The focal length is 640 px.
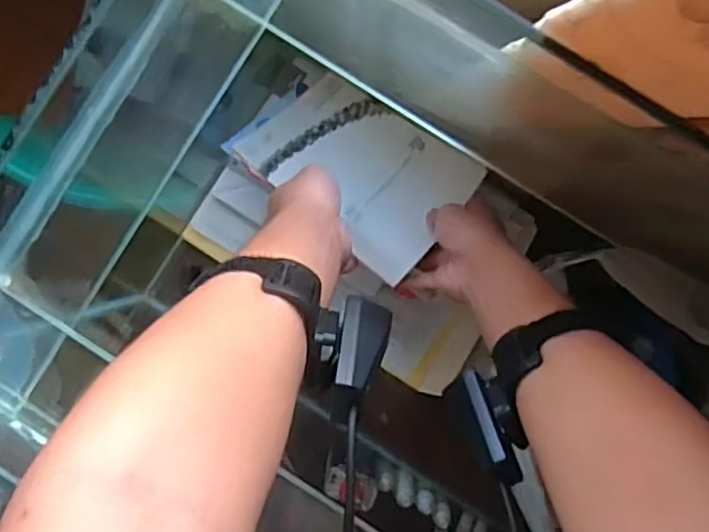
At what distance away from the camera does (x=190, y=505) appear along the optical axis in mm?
229

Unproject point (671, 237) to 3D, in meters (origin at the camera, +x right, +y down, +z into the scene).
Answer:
(0.277, -0.026, 0.562)

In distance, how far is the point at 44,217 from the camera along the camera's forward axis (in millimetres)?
374

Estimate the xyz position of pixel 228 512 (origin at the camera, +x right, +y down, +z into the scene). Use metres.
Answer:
(-0.045, 0.087, 0.240)

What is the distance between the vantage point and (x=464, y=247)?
19.72 inches

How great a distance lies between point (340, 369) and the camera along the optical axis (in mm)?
348

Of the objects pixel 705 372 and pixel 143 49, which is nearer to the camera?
pixel 143 49

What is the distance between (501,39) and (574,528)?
0.248m

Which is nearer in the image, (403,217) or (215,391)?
(215,391)

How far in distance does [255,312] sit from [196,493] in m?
0.102

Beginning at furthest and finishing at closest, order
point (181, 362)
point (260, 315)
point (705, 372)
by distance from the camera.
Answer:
point (705, 372), point (260, 315), point (181, 362)

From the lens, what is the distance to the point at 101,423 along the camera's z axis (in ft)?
0.776

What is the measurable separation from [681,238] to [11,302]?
1.690 ft

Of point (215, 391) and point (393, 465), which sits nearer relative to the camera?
point (215, 391)

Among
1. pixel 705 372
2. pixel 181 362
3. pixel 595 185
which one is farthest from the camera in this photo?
pixel 595 185

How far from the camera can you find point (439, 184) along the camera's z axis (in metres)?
0.598

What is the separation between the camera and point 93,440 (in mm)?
230

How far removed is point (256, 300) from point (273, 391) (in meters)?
0.051

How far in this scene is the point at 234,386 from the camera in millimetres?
272

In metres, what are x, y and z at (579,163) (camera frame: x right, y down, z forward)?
(0.210, -0.096, 0.593)

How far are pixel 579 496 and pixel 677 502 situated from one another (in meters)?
0.049

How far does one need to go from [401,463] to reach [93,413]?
544 mm

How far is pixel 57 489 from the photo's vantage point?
0.705 ft
